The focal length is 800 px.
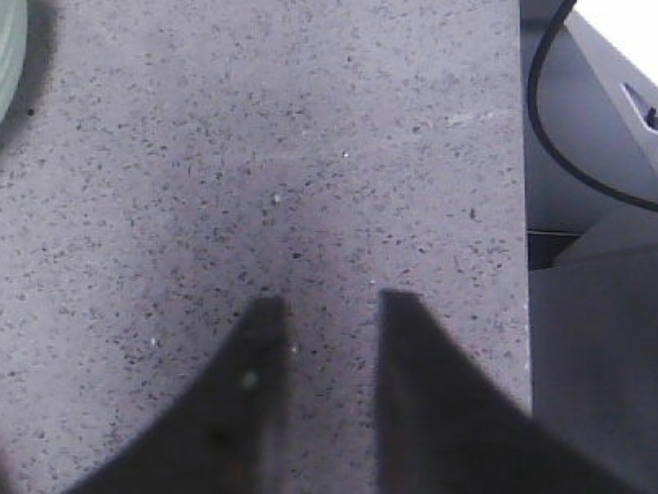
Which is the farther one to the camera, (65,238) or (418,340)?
(65,238)

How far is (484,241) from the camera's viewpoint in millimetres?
326

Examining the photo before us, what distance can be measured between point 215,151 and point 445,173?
0.099 meters

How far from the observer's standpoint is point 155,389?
1.051ft

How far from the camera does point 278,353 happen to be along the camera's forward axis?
10.3 cm

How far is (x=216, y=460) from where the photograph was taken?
0.072m

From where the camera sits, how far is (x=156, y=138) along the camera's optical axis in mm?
345

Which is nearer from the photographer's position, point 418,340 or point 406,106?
point 418,340

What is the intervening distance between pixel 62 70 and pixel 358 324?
0.574ft

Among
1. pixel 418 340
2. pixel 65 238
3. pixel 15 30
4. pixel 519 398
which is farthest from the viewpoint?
pixel 65 238

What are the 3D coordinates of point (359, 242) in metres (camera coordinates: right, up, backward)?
(0.013, 0.002, -0.329)

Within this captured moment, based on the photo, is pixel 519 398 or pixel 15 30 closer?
pixel 15 30

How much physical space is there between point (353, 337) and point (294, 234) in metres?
0.048

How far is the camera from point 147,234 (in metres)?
0.335

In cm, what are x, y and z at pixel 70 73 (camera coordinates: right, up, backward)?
(-11.6, 7.8, -35.6)

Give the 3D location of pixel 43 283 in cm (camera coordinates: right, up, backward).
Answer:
(-11.7, -1.5, -33.3)

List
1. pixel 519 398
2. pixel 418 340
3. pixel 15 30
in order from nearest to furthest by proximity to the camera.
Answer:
1. pixel 418 340
2. pixel 15 30
3. pixel 519 398

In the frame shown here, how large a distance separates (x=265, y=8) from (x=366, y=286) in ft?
0.447

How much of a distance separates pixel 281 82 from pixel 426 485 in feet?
0.940

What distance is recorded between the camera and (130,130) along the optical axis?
34.7 centimetres

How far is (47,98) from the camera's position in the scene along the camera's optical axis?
13.91 inches

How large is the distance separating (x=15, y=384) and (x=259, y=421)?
27.3 cm

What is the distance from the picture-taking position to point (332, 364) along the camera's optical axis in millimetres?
318
